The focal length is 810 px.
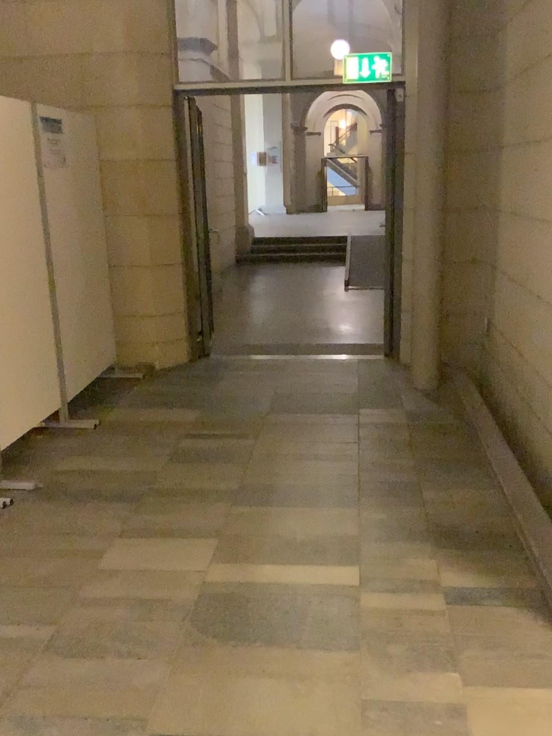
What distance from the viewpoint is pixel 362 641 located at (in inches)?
105

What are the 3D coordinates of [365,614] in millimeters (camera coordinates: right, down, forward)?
(315, 860, 2824)

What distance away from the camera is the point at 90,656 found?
2.60m

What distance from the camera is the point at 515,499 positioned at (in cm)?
372

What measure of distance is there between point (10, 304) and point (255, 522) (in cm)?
179

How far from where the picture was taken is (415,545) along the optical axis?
132 inches

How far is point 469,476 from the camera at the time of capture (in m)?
4.10

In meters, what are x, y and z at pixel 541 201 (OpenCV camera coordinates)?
(1.36, -0.85, 4.18)

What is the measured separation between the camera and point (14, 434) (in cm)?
440

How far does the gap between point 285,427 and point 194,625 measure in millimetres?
2201

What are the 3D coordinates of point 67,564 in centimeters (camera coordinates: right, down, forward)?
(-83, 78, 324)

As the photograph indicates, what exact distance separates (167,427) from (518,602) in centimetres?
260

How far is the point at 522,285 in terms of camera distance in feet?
15.2

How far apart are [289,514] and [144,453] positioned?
115cm

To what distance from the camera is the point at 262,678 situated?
247 cm

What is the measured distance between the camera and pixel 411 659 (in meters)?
2.54
